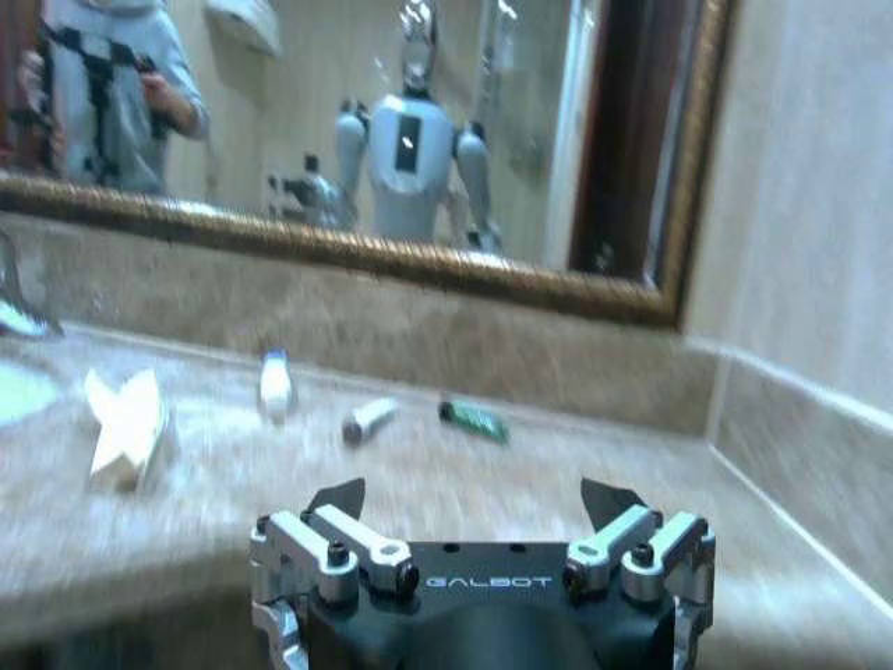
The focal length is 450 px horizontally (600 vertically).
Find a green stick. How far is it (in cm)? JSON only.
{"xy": [475, 420], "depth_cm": 64.4}
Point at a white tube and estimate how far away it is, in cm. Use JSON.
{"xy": [369, 419], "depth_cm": 58.4}
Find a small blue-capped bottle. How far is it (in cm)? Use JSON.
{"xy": [275, 384], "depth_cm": 58.3}
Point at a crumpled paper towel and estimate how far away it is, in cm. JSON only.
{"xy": [129, 430], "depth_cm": 44.3}
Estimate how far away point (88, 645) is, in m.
0.333
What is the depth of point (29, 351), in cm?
64.2
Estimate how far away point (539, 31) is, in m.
2.297
